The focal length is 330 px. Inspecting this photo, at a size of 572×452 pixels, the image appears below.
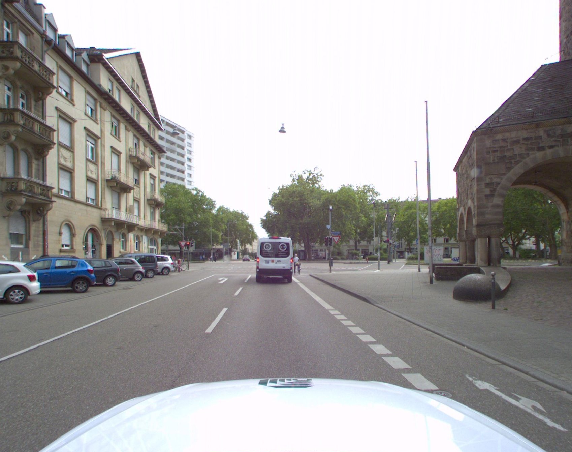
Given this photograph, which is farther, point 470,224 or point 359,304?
point 470,224

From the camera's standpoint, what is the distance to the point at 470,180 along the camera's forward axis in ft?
55.2

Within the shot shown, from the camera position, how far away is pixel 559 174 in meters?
17.1

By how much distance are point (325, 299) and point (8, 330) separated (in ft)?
28.2

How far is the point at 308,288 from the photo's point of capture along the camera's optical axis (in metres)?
15.3

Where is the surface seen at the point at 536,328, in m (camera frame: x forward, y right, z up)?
(6.17, 4.76, -1.94)

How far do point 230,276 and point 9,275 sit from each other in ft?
46.6

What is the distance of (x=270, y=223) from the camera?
240 ft

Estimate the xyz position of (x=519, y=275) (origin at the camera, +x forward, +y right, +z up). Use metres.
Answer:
(12.83, 9.13, -1.96)

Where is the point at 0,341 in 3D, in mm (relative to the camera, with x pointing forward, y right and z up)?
(5970, -5453, -2177)

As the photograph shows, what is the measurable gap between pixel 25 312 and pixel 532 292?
1524 centimetres

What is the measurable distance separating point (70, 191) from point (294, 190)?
50505 millimetres

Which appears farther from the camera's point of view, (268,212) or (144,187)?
(268,212)

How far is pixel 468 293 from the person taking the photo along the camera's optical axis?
9499 millimetres

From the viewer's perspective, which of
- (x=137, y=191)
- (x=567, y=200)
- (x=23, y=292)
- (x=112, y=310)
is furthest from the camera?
(x=137, y=191)

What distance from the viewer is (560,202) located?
1921 centimetres

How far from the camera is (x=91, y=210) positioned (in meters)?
26.6

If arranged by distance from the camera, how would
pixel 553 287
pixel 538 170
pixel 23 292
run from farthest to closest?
1. pixel 538 170
2. pixel 23 292
3. pixel 553 287

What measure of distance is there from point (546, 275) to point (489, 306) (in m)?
6.09

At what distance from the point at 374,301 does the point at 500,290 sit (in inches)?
139

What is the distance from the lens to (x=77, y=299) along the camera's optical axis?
12.7m

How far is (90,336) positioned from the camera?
243 inches

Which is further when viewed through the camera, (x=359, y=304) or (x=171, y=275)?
(x=171, y=275)
